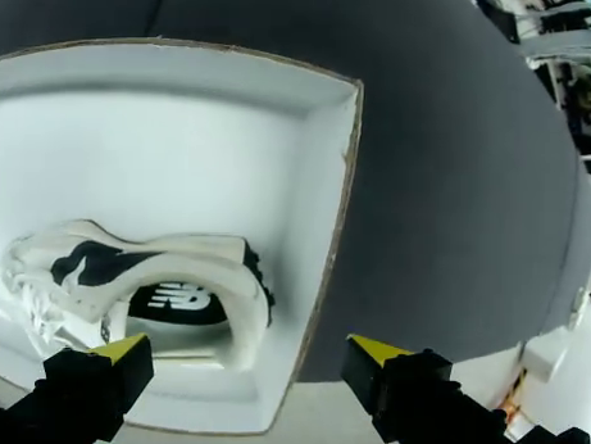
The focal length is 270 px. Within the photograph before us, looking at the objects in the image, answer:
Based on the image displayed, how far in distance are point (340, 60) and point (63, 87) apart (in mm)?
293

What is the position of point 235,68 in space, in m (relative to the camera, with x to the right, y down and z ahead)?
(-0.036, -0.103, 0.157)

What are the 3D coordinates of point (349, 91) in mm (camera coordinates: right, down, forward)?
(38, -86, 163)

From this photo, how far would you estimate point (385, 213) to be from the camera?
0.30 metres

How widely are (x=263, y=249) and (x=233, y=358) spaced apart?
11.4 centimetres

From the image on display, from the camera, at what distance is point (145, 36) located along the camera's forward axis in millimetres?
193

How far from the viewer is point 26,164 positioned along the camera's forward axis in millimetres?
173

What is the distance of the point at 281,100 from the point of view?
22.5 cm

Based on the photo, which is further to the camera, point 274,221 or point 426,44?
point 426,44

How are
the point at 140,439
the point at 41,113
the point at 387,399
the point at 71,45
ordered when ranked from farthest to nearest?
the point at 140,439 → the point at 41,113 → the point at 71,45 → the point at 387,399

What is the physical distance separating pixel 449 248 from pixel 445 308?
9.7 cm

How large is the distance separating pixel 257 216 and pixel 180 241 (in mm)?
76

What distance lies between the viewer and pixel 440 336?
14.59 inches

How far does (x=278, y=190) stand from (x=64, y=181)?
0.712 ft

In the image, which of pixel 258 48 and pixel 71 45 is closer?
pixel 71 45

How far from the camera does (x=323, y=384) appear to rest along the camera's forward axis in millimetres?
319

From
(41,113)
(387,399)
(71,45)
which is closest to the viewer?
(387,399)

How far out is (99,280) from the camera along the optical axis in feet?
0.48

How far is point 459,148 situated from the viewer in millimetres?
322

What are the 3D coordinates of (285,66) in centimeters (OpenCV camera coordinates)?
(-0.3, -9.4, 14.4)

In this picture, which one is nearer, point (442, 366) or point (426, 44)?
point (442, 366)

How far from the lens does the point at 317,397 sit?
1.057ft

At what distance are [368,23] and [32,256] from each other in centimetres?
43.2
